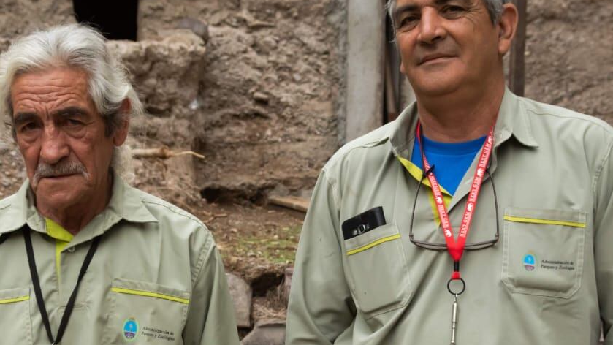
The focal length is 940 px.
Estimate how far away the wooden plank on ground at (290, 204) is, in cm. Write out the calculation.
Edges: (267, 198), (308, 207)
True span ≈ 24.2 cm
Apparent span = sqrt((308 - 267)^2 + (207 - 198)^2) = 42 px
Depth = focal length * true span / apparent span = 940 * 24.2 / 42 = 541.6 cm
